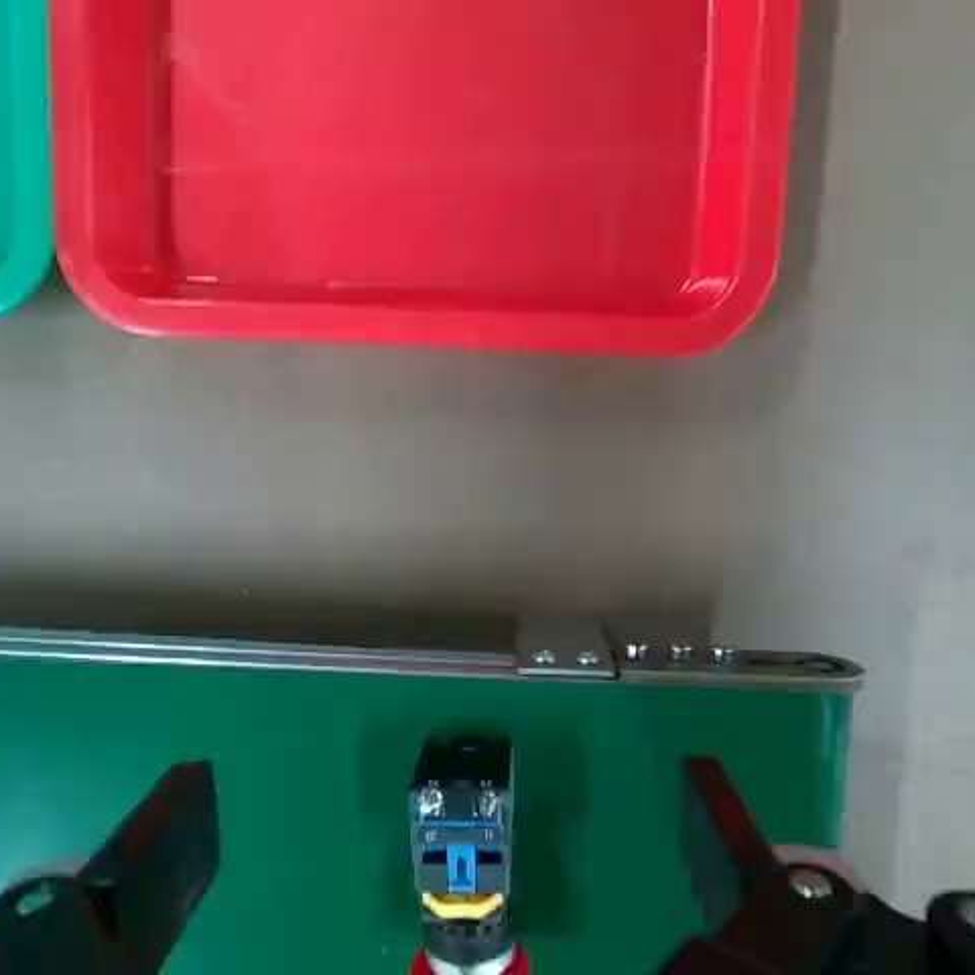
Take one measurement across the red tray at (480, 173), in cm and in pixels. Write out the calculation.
True size ≈ 26.2 cm
Edges: (57, 176), (785, 176)
Size in the image = 785 - 57 = 728 px
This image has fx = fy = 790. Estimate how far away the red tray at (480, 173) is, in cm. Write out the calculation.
Depth = focal length · true size / size in the image = 790 · 26.2 / 728 = 28.4 cm
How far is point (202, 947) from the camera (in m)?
0.273
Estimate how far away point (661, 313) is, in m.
0.287
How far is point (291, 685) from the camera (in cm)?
26.2
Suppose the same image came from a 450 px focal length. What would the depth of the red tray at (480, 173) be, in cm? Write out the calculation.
Depth = focal length · true size / size in the image = 450 · 26.2 / 728 = 16.2 cm
